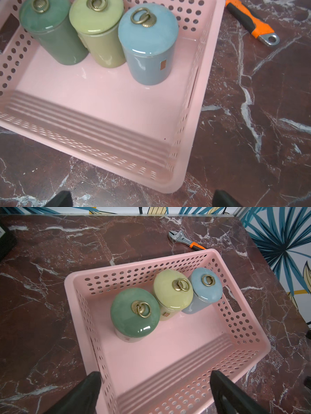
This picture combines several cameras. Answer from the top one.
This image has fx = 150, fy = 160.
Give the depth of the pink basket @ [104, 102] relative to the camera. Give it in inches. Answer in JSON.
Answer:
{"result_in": 10.6}
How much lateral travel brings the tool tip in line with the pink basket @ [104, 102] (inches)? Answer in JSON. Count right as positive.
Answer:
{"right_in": -2.7}
